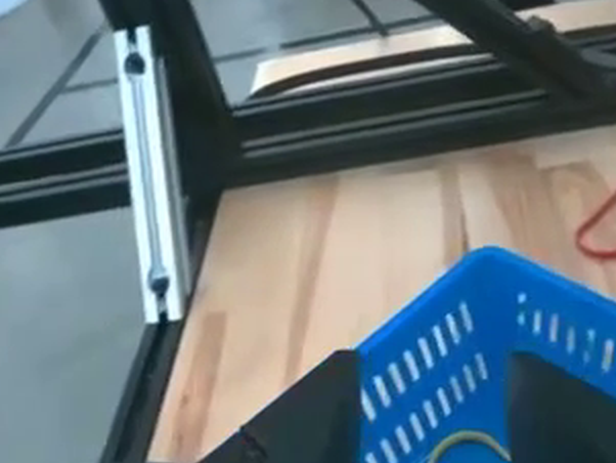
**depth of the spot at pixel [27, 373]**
about 1.580 m

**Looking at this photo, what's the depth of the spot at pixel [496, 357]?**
about 0.244 m

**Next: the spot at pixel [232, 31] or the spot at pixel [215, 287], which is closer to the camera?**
the spot at pixel [215, 287]

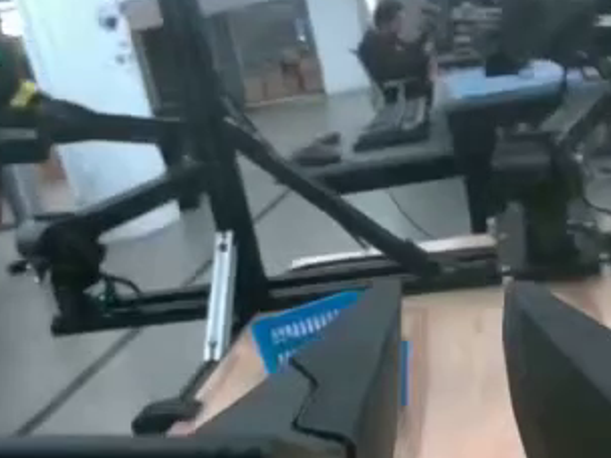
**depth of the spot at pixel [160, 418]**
about 0.621 m

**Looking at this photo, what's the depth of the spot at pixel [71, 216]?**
about 0.859 m

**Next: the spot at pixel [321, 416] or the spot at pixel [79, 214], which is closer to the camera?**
the spot at pixel [321, 416]

